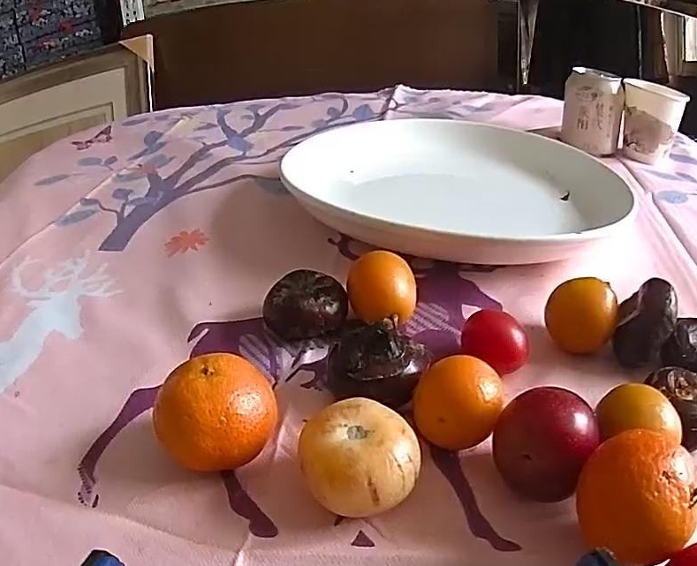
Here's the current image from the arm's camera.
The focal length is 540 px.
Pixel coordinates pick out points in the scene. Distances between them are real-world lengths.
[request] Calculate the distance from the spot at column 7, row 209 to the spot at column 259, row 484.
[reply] 430 millimeters
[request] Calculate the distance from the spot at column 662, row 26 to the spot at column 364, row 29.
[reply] 1852 millimeters
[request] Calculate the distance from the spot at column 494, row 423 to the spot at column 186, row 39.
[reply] 1281 millimeters
